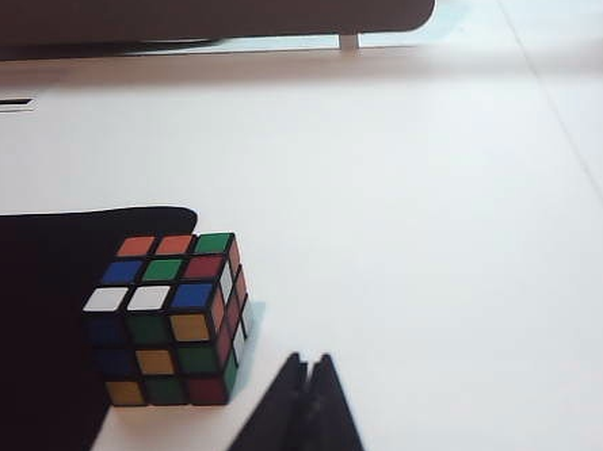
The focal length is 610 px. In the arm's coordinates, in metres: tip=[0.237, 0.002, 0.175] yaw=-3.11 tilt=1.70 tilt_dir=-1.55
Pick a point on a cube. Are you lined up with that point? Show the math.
Cube: at (168, 323)
Spot straight below the gripper: below the picture
Offset right in the picture ≈ -0.086 m
Offset up in the picture ≈ 0.139 m
Picture right, in the arm's axes = (cos(yaw), sin(yaw)) = (cos(-3.11), sin(-3.11)) = (-1.000, -0.032)
Picture up, in the arm's axes = (-sin(yaw), cos(yaw)) = (0.032, -1.000)
Move = offset right · picture right + offset up · picture up = -0.086 · (-1.000, -0.032) + 0.139 · (0.032, -1.000) = (0.090, -0.136) m
Goal = tip + move = (0.237, 0.002) + (0.090, -0.136) = (0.327, -0.134) m
Length of the move = √(0.090² + (-0.136)²) = 0.163 m
Lined up (within 0.02 m)? 0.163 ≥ 0.02, so no
